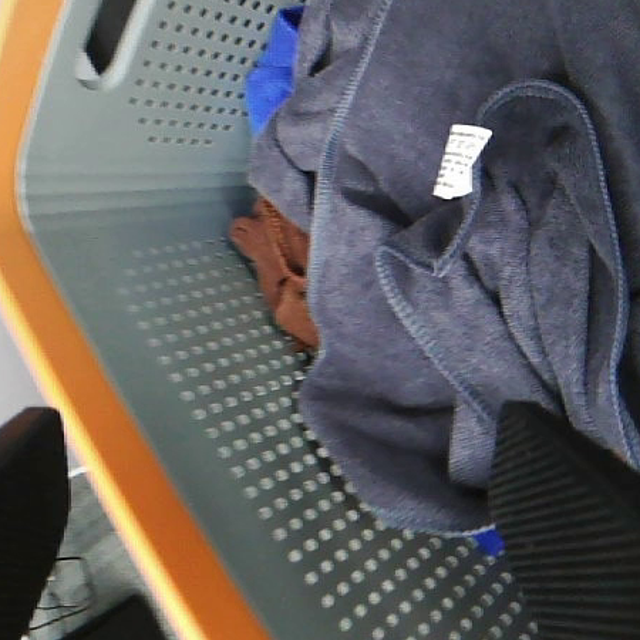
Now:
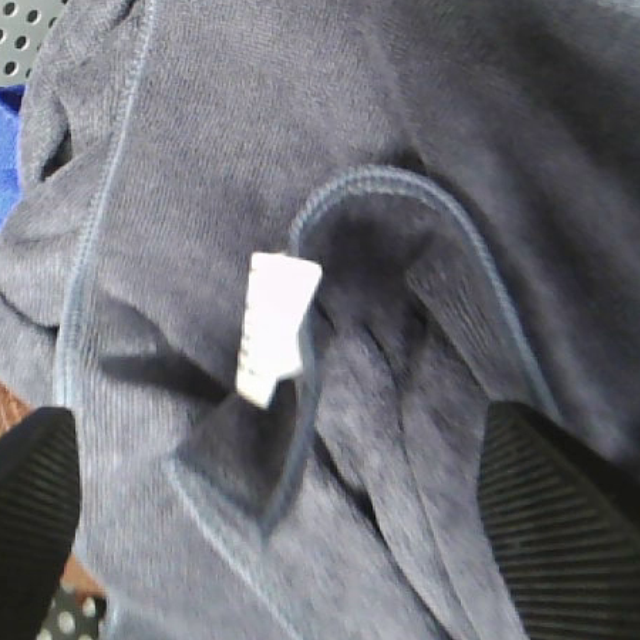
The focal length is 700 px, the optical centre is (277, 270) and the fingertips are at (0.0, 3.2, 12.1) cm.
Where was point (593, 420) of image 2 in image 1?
out of view
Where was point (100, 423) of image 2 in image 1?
[338, 226]
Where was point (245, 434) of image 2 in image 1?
[428, 235]
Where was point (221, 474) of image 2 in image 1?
[412, 251]
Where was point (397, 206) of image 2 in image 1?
[547, 106]
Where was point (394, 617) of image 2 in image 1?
[503, 359]
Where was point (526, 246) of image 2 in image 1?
[627, 138]
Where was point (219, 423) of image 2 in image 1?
[411, 230]
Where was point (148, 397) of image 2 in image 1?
[368, 216]
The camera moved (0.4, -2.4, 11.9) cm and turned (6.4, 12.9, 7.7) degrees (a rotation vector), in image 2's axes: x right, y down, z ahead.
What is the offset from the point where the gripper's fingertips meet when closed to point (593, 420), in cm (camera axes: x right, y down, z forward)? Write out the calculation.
Same point in image 1: out of view, so can't triangulate
Estimated depth ≈ 15.1 cm
Right of the camera = (x − centre x) × depth ÷ focal length = (593 − 277) × 15.1 ÷ 700 = 6.8 cm
Down from the camera = (y − centre y) × depth ÷ focal length = (420 − 270) × 15.1 ÷ 700 = 3.2 cm
Offset = (right, down, depth) − fingertips = (6.8, 3.2, 15.1) − (0.0, 3.2, 12.1) = (6.8, 0.0, 3.0) cm
Between the fingers? no
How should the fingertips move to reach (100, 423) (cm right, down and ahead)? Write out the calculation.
Same point in image 1: (338, 226)
Lens distortion: small
With the camera's turn undone = (338, 226) rotated by (-6.4, -12.9, -7.7) degrees = (179, 307)
Parallax in y = 307 − 423 = -116 px
Pixels from centre = 307 − 270 = 37 px
Depth = (focal length × move down − pixels from centre × move ahead) ÷ parallax = (700 × (-2.4) − 37 × 11.9) ÷ (-116) = (-1680 − 440.3) ÷ (-116) = -2120.3 ÷ (-116) = 18.3 cm
Right of the camera = (x − centre x) × depth ÷ focal length = (100 − 277) × 18.3 ÷ 700 = -4.6 cm
Down from the camera = (y − centre y) × depth ÷ focal length = (423 − 270) × 18.3 ÷ 700 = 4.0 cm
Offset = (right, down, depth) − fingertips = (-4.6, 4.0, 18.3) − (0.0, 3.2, 12.1) = (-4.6, 0.8, 6.2) cm
Between the fingers? no
